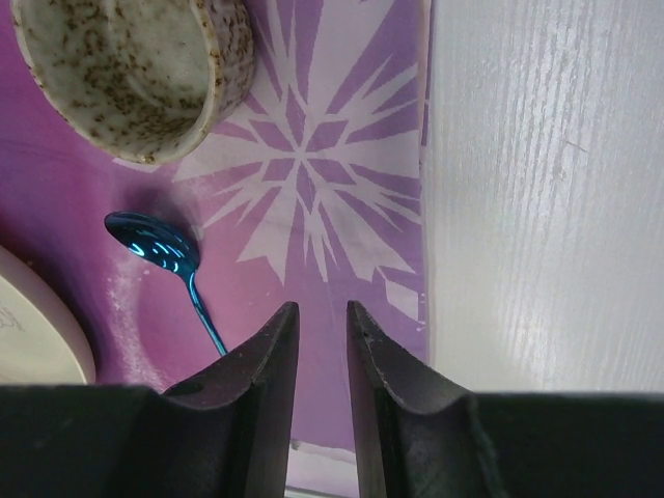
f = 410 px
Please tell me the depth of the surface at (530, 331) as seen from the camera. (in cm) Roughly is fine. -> 19 centimeters.
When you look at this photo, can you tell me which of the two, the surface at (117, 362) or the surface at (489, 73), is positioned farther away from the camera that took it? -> I'd go with the surface at (117, 362).
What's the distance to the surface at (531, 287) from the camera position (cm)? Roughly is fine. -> I'd say 18 centimeters.
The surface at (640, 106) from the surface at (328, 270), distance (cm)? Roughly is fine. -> About 14 centimeters apart.
